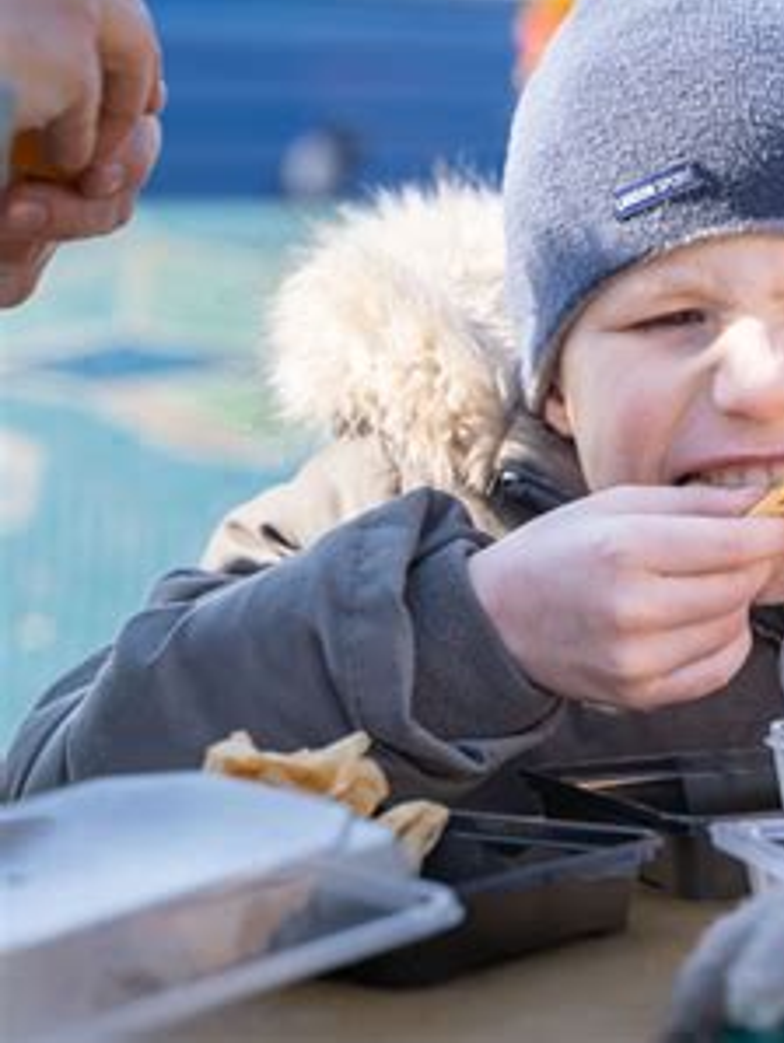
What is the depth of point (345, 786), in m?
1.247
